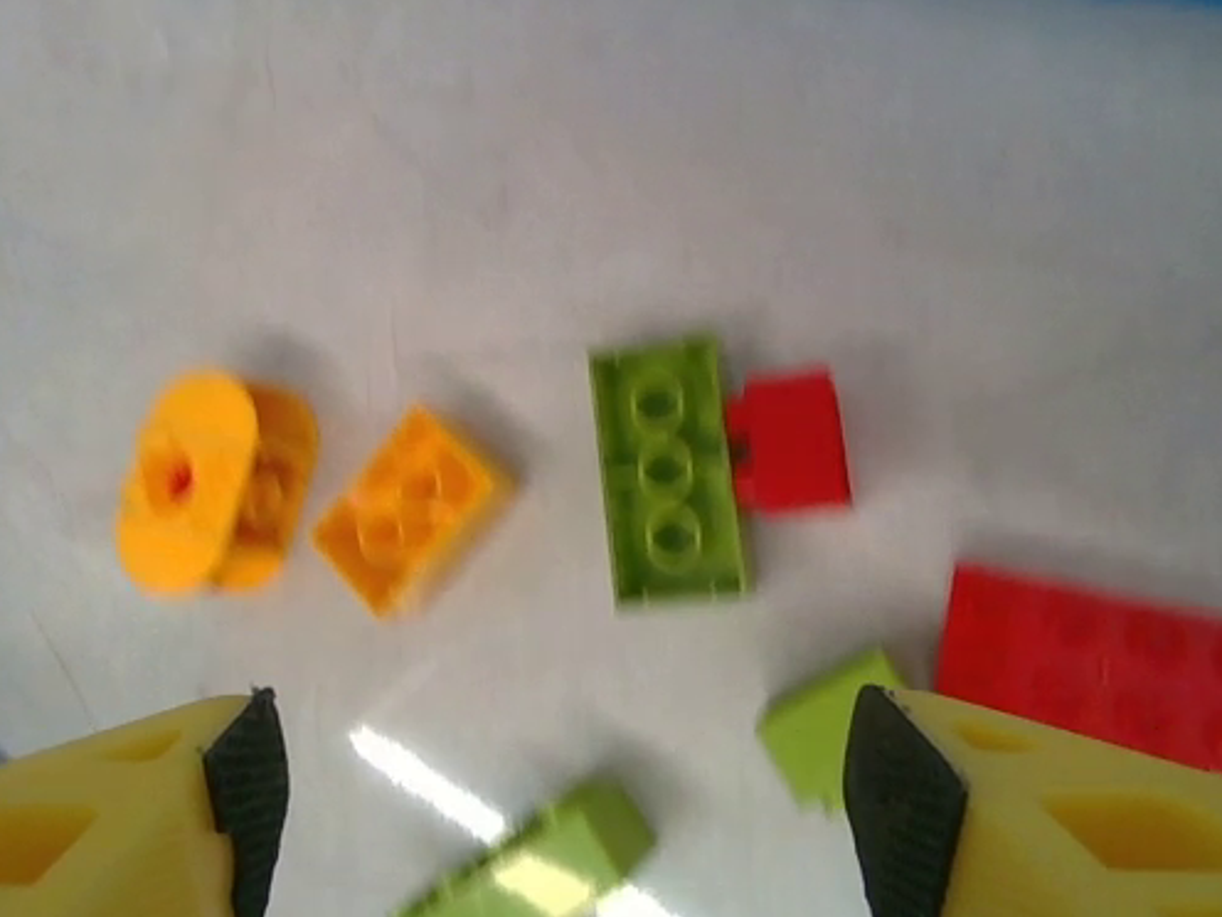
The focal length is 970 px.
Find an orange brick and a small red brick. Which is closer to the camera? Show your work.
Orange brick: pixel (407, 504), depth ≈ 25.3 cm
Small red brick: pixel (784, 442), depth ≈ 21.5 cm
Comparison: 21.5 < 25.3
Closer to the camera: small red brick
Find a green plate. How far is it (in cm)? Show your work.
Pixel: (668, 469)
Edge pixels: (652, 344), (682, 599)
Size in the image = √((682 - 652)² + (599 - 344)²) = 257 px
Physical size ≈ 6.1 cm
Depth = focal length · physical size / size in the image = 970 · 6.1 / 257 = 23.0 cm
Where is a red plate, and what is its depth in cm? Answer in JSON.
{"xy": [1114, 666], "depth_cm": 19.7}
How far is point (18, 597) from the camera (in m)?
0.316
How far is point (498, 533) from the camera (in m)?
0.265
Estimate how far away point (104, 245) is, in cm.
33.0
